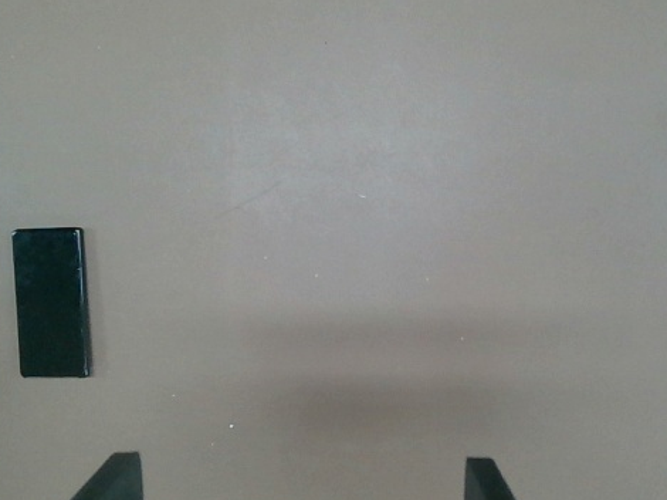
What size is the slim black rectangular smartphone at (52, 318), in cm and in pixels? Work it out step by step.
True span: about 15.3 cm
Edge pixels: (47, 229), (56, 375)
Apparent span = sqrt((56 - 47)^2 + (375 - 229)^2) = 146 px
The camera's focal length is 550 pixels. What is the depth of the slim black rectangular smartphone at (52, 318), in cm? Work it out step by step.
Distance = focal length * true span / apparent span = 550 * 15.3 / 146 = 57.6 cm
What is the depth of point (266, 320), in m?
0.570
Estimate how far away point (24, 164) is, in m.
0.564
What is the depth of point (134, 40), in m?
0.551
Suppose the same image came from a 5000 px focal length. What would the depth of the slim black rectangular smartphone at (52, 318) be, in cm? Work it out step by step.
Distance = focal length * true span / apparent span = 5000 * 15.3 / 146 = 524.0 cm
